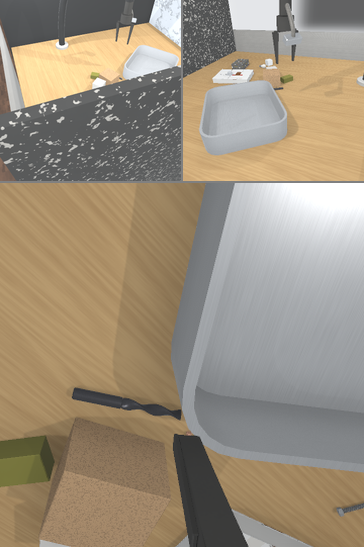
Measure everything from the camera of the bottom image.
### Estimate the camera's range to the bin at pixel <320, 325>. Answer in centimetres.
Roughly 30.5cm from the viewpoint.

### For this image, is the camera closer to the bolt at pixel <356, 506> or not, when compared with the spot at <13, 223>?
No

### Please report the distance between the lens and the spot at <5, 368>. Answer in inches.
Looks like 11.4in.

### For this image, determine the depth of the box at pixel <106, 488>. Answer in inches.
I'd estimate 10.8in.

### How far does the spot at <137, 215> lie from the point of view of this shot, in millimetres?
About 250mm.

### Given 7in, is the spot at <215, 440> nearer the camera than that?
No

